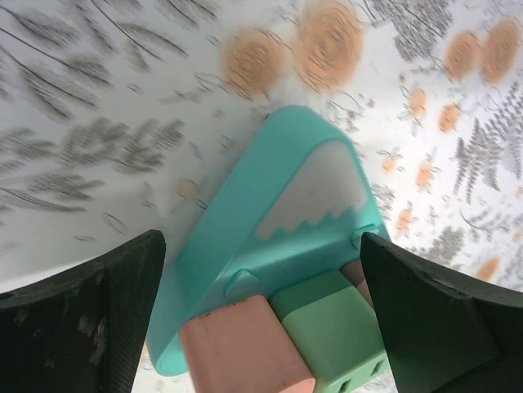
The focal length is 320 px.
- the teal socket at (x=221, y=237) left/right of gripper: left
